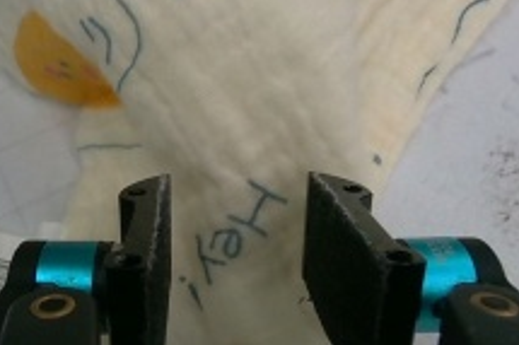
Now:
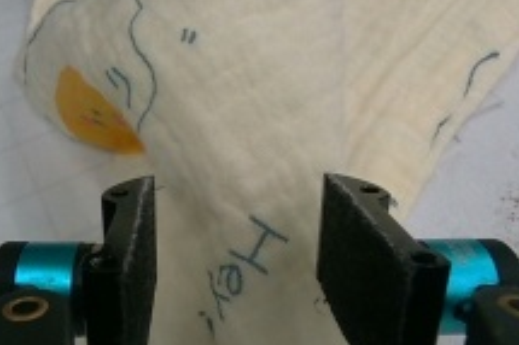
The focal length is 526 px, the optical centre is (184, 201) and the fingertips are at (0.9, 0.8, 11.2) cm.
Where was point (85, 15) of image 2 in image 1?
out of view
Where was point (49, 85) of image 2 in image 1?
[7, 32]
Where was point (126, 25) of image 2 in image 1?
out of view
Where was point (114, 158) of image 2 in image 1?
[81, 112]
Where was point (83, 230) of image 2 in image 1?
[42, 195]
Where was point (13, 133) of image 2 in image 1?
out of view
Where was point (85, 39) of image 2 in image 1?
out of view
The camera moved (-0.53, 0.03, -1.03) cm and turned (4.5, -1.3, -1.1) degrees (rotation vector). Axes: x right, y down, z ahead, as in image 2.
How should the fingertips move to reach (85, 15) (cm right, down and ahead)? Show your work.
Match in image 1: out of view, so can't triangulate
Estimated depth ≈ 13.9 cm
Right of the camera = (x - centre x) · depth / focal length = (85 - 184) · 13.9 / 526 = -2.6 cm
Down from the camera = (y - centre y) · depth / focal length = (15 - 201) · 13.9 / 526 = -4.9 cm
From the fingertips = (right, down, depth) - fingertips = (-2.6, -4.9, 13.9) - (0.9, 0.8, 11.2) = (-3.5, -5.7, 2.7) cm
Between the fingers? no
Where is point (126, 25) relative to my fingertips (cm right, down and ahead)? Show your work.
Match in image 1: out of view, so can't triangulate
Estimated depth ≈ 13.3 cm
Right of the camera = (x - centre x) · depth / focal length = (126 - 184) · 13.3 / 526 = -1.5 cm
Down from the camera = (y - centre y) · depth / focal length = (25 - 201) · 13.3 / 526 = -4.5 cm
From the fingertips = (right, down, depth) - fingertips = (-1.5, -4.5, 13.3) - (0.9, 0.8, 11.2) = (-2.4, -5.3, 2.1) cm
Between the fingers? no
